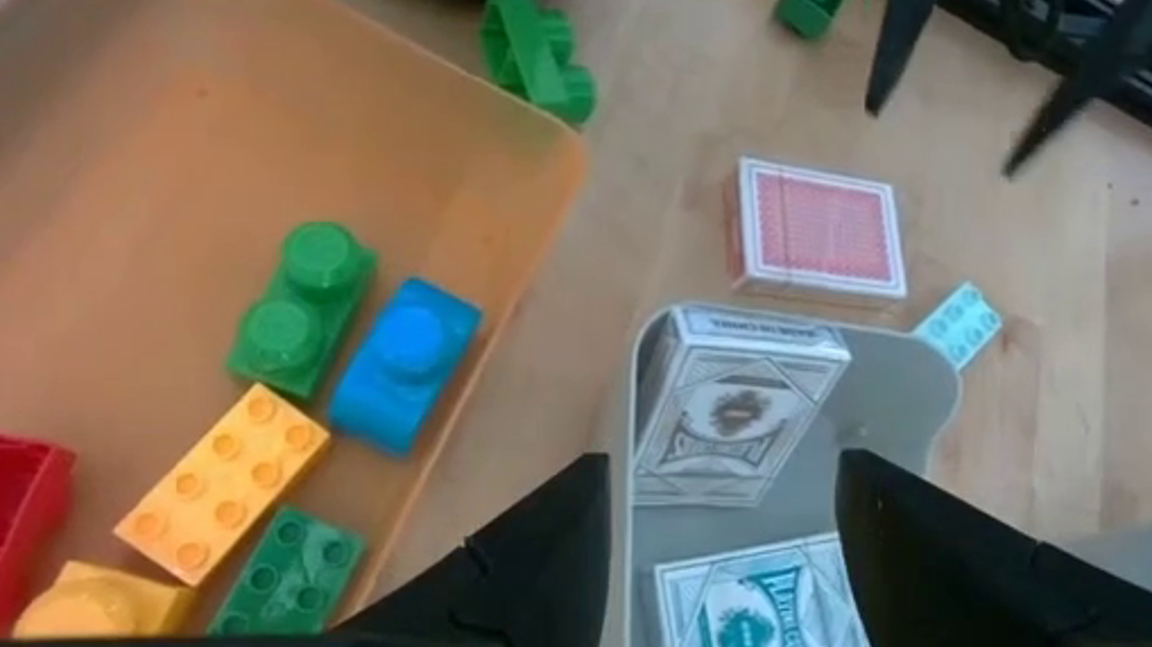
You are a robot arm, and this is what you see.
Which of the yellow brick at x=225, y=480 or the blue brick at x=406, y=356 would a right-to-left scan of the image pass over first?
(a) the blue brick
(b) the yellow brick
a
Which way should the gripper drift, right or left, to bump into the green brick at x=299, y=306?
(a) right
(b) left
b
Which direction, left or right as seen by the camera, moves the yellow brick at x=225, y=480 horizontally farther from the blue brick at x=406, y=356?
(a) right
(b) left
b
